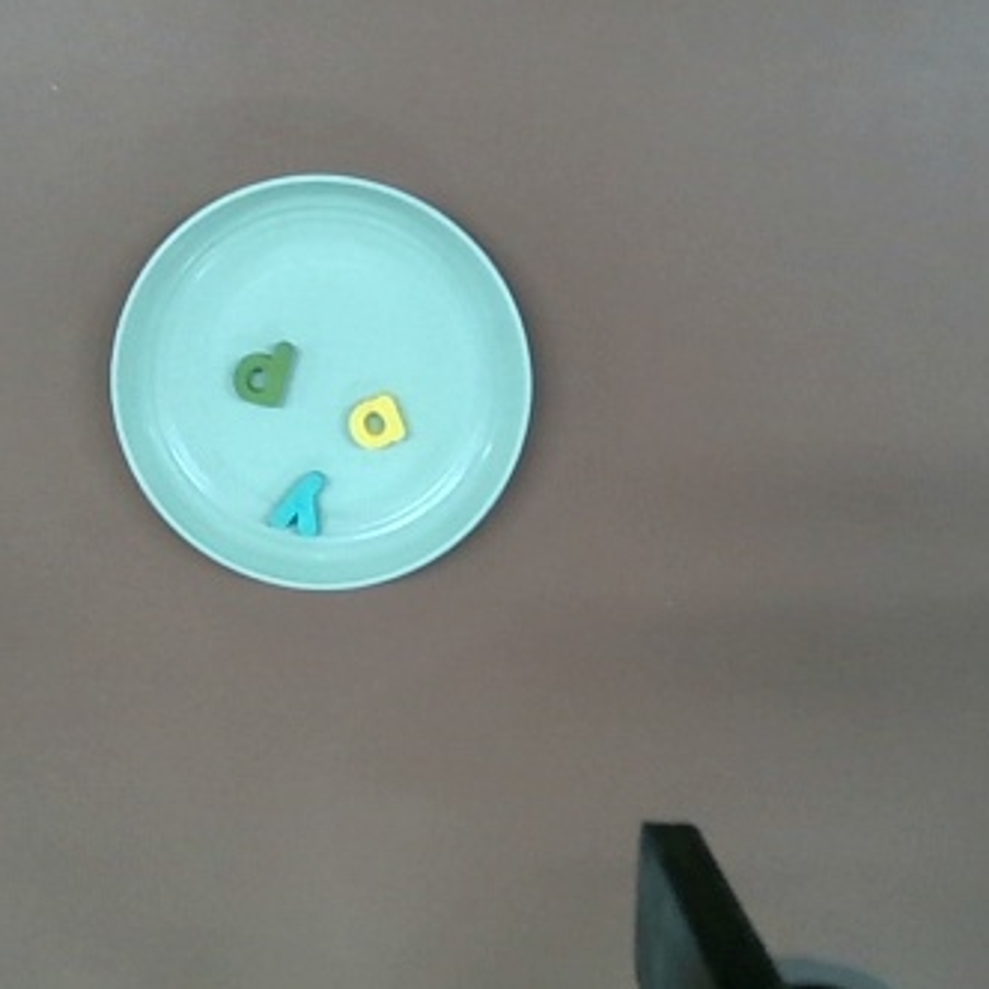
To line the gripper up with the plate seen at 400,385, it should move 2 cm right and 3 cm up.
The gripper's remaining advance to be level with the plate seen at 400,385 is 41 cm.
